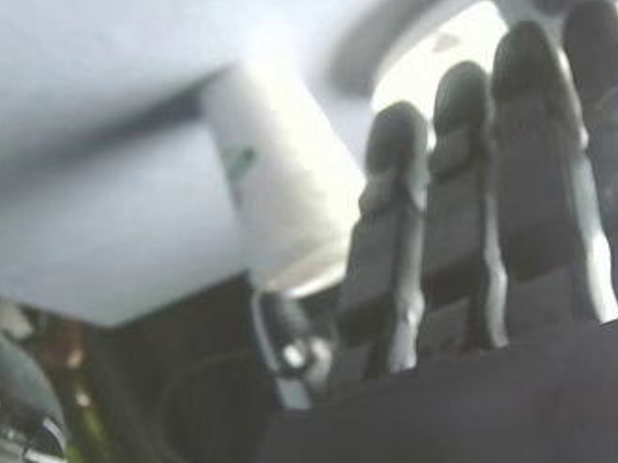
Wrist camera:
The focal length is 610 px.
Give the 3D distance separating the surface at <55, 118> and the surface at <309, 221>. Measure in meters.
=> 0.143
Estimate depth: the surface at <88, 43>. Measure in meters.
=> 0.307
Quick one: the surface at <189, 124> nearer the lens than the surface at <55, 118>? (yes/no)
=> no
